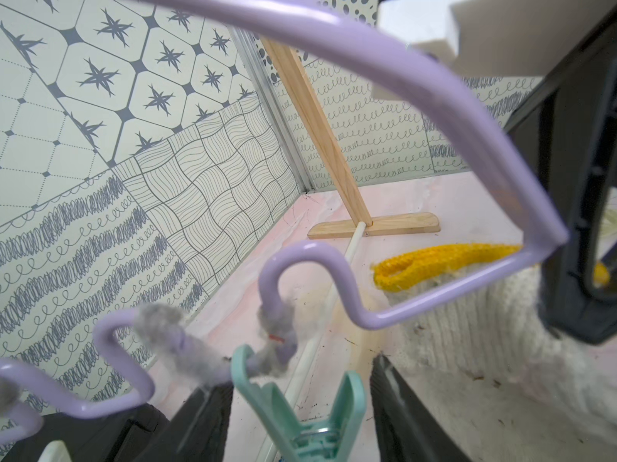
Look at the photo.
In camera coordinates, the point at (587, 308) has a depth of 8.3 centimetres.
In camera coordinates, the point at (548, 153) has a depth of 9.9 centimetres.
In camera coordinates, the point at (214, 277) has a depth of 53.3 centimetres.
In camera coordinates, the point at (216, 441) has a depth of 7.9 centimetres.
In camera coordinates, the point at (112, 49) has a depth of 39.9 centimetres.
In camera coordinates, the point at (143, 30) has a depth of 43.6 centimetres.
